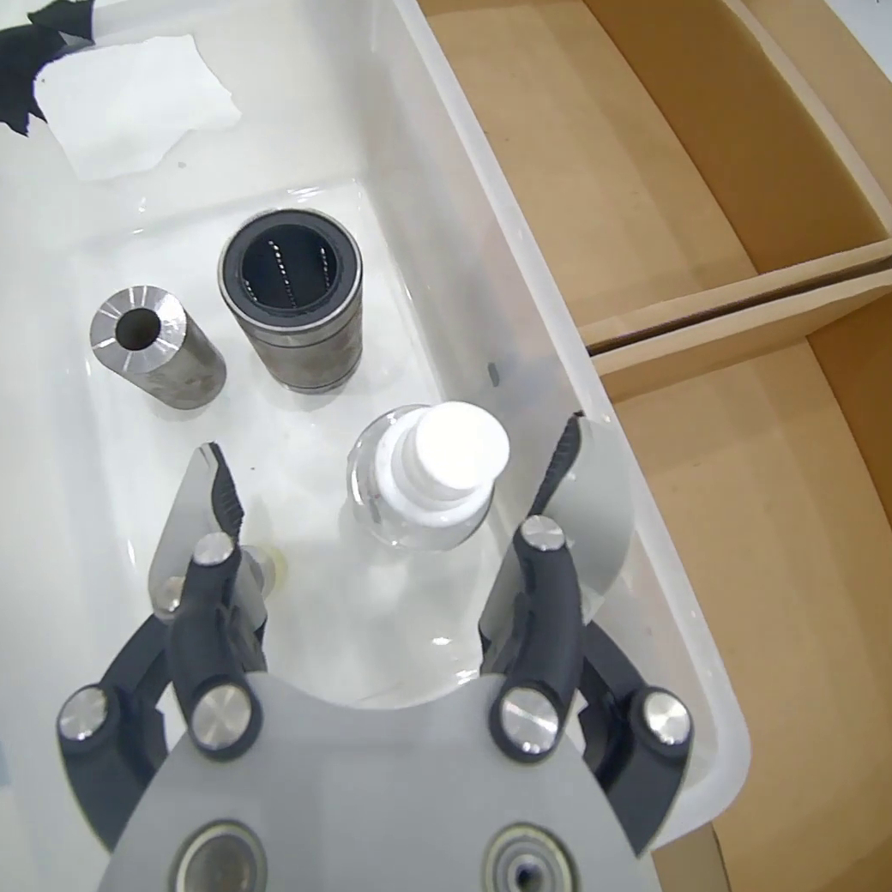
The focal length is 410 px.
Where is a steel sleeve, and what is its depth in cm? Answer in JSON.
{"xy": [157, 349], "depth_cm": 15.7}
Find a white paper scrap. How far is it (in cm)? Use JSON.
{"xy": [132, 105], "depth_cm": 16.1}
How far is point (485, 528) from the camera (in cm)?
19.7
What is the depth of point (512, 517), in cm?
18.3
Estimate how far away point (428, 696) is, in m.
0.181
